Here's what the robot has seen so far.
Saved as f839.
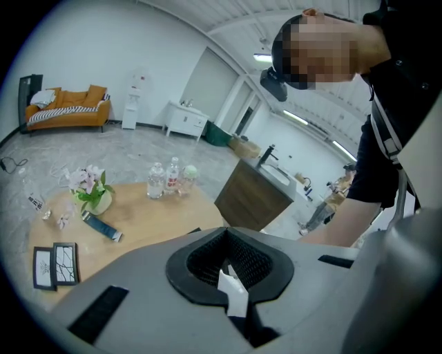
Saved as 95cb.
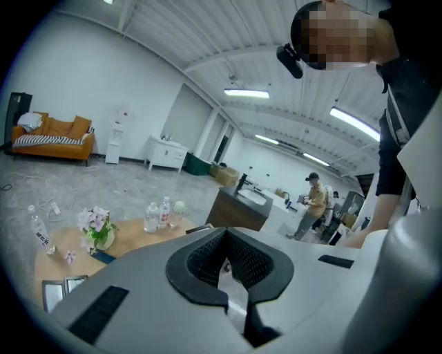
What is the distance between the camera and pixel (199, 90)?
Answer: about 2.83m
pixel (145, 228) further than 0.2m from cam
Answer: yep
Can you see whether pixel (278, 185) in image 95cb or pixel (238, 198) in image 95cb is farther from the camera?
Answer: pixel (278, 185) in image 95cb
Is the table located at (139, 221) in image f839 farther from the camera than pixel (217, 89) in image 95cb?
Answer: nope
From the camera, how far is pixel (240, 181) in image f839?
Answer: about 0.80m
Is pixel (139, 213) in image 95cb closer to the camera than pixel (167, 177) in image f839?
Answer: nope
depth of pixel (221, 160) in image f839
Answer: about 2.75m
